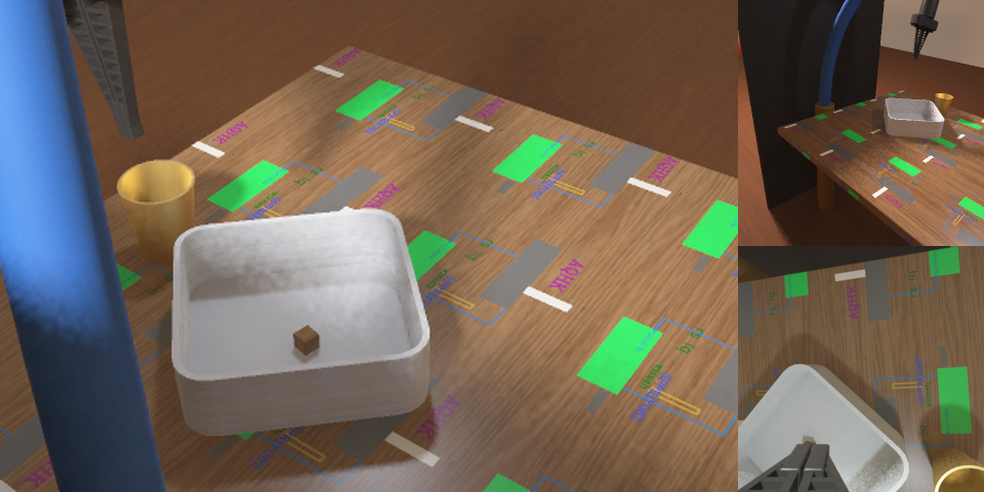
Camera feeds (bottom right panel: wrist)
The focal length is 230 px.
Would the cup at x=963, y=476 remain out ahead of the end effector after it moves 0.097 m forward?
yes
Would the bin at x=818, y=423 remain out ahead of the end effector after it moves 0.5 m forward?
no
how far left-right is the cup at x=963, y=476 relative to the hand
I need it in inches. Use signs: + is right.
7.5
